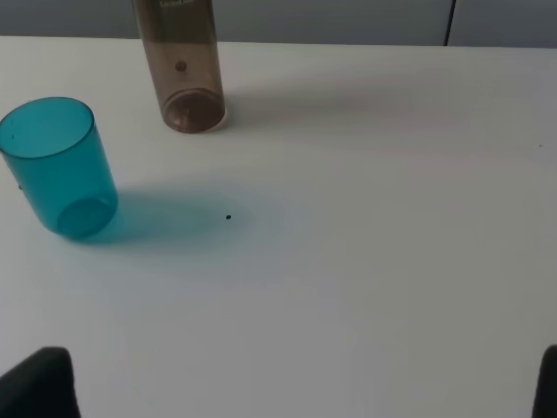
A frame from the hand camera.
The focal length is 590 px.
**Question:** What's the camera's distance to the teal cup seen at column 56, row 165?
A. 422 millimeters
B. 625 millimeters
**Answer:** A

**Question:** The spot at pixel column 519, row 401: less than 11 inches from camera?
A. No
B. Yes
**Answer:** A

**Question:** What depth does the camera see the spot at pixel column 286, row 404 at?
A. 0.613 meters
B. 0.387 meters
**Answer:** B

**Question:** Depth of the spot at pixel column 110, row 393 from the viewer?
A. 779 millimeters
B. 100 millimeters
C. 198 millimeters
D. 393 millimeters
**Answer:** D

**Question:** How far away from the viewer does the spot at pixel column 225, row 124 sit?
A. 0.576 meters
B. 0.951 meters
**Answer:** A

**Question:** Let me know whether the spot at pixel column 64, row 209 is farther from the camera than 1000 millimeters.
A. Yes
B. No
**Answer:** B

